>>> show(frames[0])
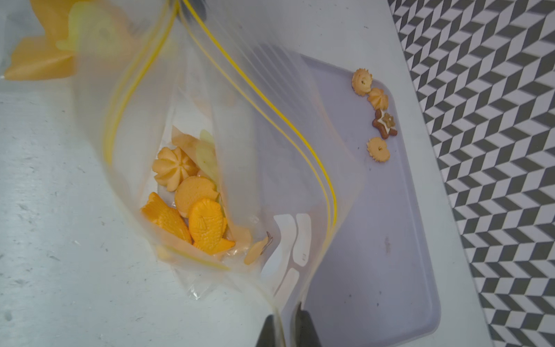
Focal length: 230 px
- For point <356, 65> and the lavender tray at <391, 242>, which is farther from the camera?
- point <356, 65>
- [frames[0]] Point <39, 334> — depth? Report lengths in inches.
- around 6.3 inches
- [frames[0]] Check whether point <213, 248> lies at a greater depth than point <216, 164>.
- no
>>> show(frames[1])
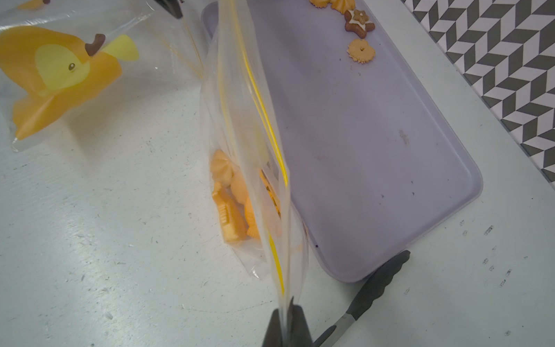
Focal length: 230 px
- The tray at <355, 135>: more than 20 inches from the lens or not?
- no
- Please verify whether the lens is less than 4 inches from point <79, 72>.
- no
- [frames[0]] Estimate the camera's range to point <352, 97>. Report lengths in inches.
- around 16.6 inches
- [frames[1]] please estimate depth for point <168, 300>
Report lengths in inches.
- around 8.3 inches
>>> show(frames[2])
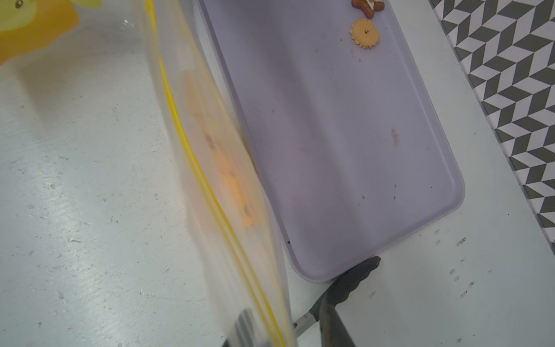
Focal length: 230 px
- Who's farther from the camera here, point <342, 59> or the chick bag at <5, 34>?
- point <342, 59>
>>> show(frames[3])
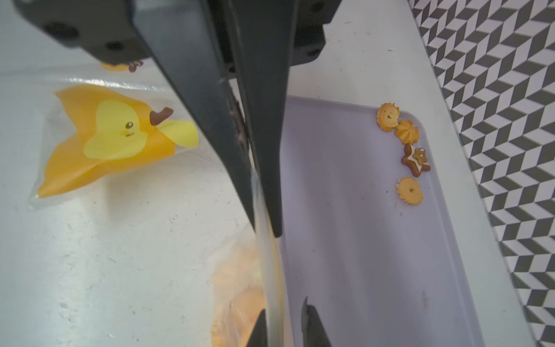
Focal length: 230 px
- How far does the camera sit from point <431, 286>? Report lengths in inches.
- around 13.5 inches
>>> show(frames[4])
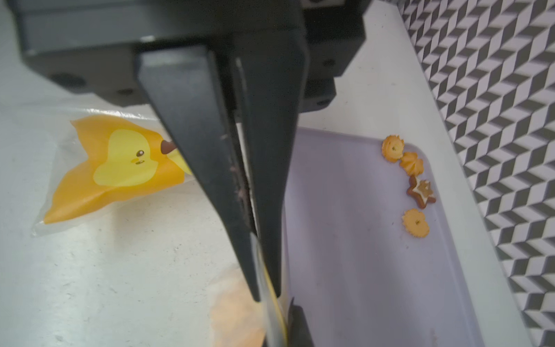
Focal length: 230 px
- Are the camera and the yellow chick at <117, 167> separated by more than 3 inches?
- yes
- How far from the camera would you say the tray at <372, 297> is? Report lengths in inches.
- around 11.8 inches
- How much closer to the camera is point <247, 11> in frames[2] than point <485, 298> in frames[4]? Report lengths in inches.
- 2.3 inches
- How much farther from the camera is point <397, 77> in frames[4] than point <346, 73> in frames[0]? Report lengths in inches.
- 4.9 inches
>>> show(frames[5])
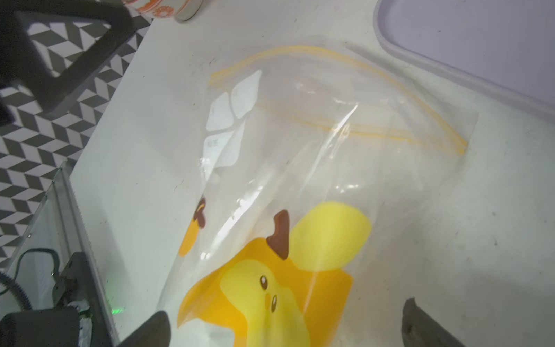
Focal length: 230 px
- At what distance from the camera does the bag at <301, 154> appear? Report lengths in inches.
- around 6.9 inches
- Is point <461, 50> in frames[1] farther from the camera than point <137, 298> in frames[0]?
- yes
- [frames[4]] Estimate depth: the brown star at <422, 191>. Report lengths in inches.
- around 15.7 inches
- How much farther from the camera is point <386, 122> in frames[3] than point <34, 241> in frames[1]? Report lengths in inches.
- 8.4 inches
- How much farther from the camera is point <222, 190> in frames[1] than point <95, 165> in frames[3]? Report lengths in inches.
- 2.2 inches
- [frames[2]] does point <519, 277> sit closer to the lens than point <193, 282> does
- no
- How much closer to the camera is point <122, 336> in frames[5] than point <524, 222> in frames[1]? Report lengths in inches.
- 6.1 inches
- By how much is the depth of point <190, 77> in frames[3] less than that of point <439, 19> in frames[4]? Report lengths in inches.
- 18.2 inches
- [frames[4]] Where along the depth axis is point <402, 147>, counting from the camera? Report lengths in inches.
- around 16.5 inches
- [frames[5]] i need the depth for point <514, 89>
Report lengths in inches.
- around 5.1 inches
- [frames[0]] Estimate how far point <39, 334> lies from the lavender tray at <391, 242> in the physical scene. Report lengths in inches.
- around 16.7 inches
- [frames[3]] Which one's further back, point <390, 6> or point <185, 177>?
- point <390, 6>
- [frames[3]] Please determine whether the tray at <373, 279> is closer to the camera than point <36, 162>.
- no
